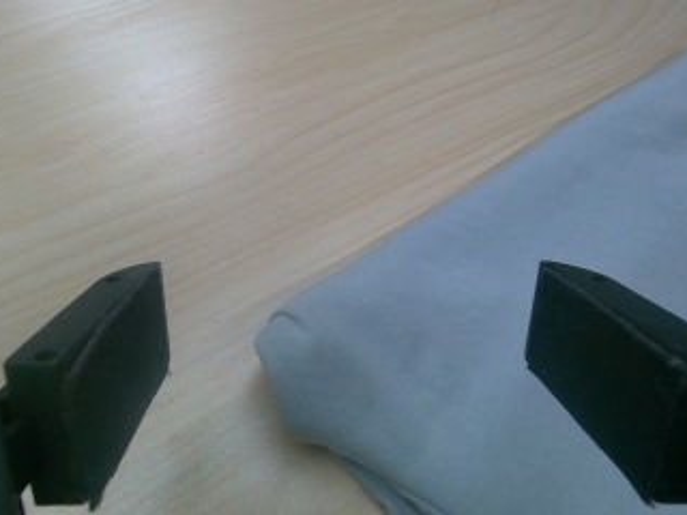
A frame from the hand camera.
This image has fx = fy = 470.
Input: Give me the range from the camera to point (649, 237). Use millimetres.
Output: 216 mm.
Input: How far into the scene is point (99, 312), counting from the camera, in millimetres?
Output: 73 mm.
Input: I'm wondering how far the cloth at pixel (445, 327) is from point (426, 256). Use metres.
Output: 0.030 m.
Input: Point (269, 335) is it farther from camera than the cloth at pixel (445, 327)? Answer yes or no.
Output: No.
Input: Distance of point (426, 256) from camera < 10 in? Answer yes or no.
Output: Yes.
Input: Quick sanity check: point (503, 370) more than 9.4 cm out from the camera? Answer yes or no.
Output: Yes.
